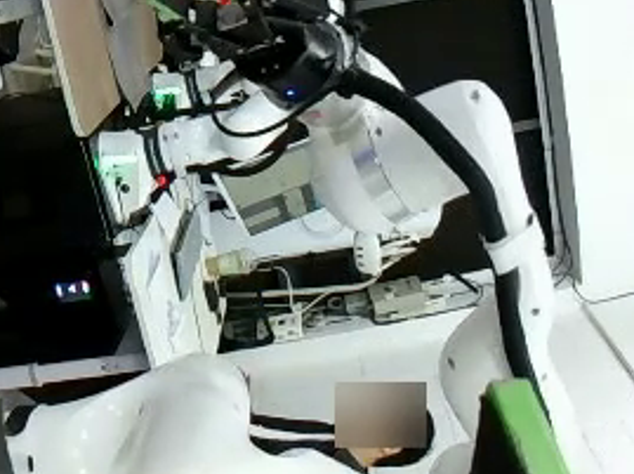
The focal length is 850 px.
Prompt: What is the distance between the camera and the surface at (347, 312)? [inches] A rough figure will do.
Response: Looks like 196 inches.

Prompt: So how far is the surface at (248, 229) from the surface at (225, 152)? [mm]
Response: Roughly 1044 millimeters in a straight line.

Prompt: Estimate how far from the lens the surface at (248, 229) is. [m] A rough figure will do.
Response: It's roughly 2.96 meters from the lens.

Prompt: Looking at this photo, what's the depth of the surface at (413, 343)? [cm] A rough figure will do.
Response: Approximately 461 centimeters.

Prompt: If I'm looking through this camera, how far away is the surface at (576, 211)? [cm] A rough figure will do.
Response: The depth is 488 centimeters.

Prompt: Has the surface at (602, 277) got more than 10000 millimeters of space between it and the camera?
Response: no

